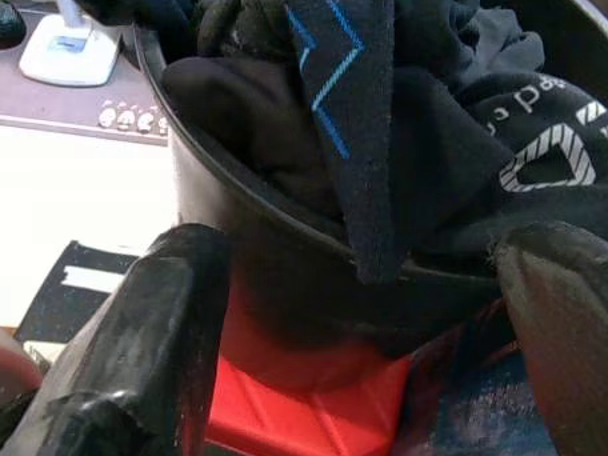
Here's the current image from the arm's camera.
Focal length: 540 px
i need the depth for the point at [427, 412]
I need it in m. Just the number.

0.440

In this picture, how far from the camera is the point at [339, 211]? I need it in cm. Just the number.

21.0

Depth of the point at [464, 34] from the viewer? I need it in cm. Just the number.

25.3

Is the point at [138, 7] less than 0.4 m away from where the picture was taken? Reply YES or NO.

YES.

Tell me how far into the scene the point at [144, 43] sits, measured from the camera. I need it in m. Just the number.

0.244

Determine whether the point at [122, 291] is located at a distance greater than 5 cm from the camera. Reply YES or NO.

YES.

